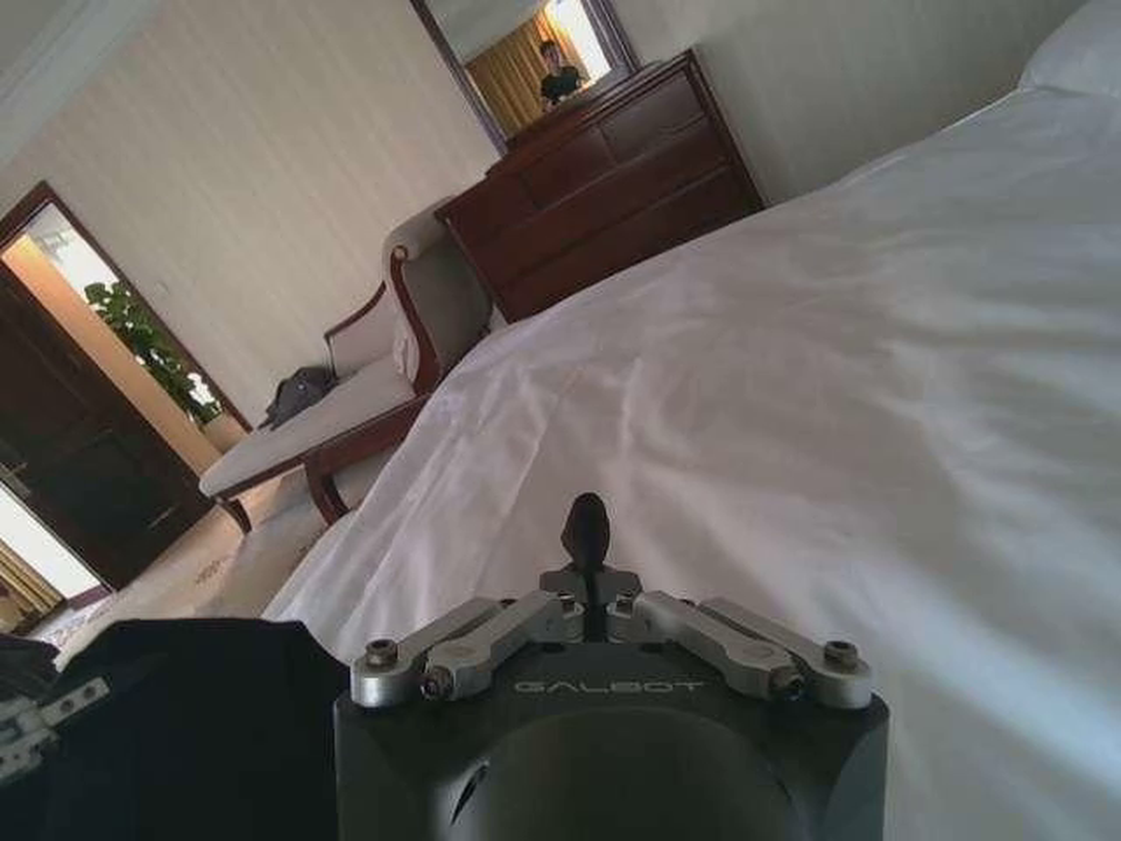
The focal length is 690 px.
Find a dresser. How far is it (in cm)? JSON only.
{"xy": [633, 170], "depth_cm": 256.2}
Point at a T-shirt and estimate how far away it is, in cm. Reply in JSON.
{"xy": [554, 86], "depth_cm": 287.2}
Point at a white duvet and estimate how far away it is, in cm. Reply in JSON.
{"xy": [838, 412], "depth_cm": 52.6}
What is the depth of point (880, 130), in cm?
271.9
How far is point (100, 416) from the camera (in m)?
4.401
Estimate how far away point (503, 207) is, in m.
2.756
